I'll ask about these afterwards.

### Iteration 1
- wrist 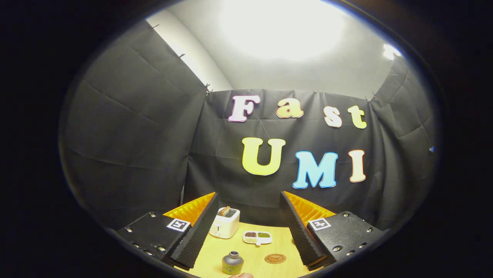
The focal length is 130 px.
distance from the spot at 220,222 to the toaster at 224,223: 0.8 inches.
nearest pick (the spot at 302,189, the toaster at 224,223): The toaster at 224,223.
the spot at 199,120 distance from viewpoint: 44.1 inches.

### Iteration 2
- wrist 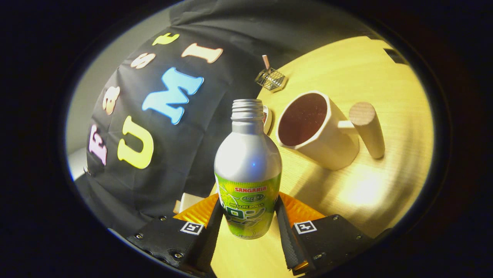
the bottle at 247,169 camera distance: 3.5 inches.
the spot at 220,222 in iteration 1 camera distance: 18.2 inches.

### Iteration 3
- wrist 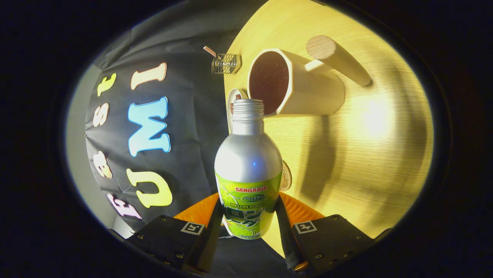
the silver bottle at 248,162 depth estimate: 3.6 inches.

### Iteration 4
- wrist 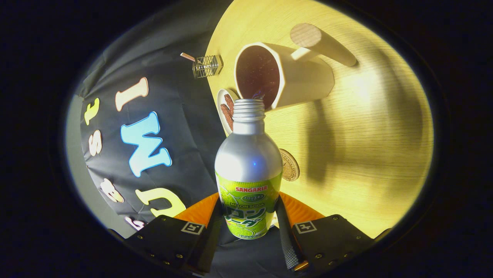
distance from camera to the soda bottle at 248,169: 3.5 inches.

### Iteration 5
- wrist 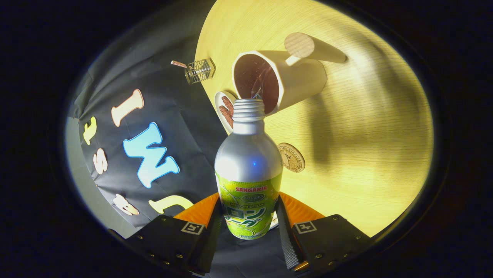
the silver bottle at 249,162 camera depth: 3.6 inches.
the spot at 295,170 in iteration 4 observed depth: 11.1 inches.
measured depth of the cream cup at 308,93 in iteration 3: 4.1 inches.
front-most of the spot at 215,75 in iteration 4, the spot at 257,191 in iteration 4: The spot at 257,191 in iteration 4.
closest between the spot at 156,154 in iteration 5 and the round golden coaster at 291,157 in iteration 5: The round golden coaster at 291,157 in iteration 5.
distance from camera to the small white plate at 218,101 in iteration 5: 19.1 inches.
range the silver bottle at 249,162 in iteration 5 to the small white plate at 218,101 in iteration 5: 18.4 inches.
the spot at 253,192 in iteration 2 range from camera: 3.7 inches.
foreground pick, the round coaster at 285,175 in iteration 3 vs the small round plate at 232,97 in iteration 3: The round coaster.
